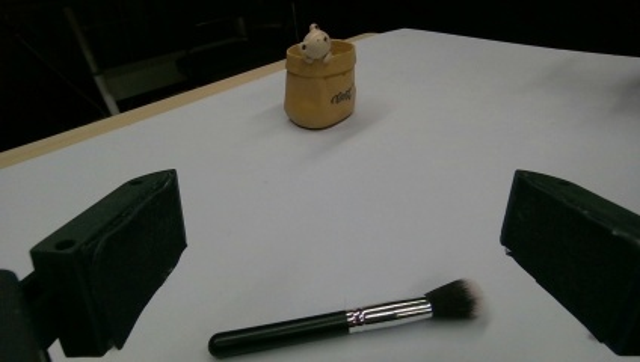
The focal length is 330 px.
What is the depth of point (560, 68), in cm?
48.9
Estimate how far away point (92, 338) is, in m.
0.060
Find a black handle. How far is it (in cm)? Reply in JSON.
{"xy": [236, 343], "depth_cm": 17.0}
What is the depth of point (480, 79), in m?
0.468
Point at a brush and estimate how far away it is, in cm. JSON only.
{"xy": [450, 303], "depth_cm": 18.2}
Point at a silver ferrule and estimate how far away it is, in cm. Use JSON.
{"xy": [381, 315], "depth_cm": 17.7}
